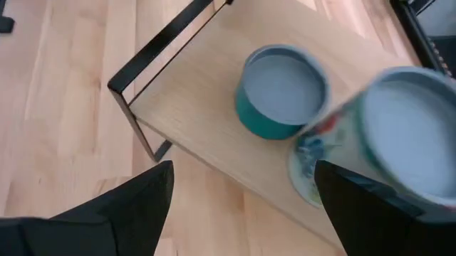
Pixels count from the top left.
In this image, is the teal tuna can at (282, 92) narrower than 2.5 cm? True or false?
False.

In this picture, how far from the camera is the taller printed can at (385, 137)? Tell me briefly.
The depth is 11.0 cm.

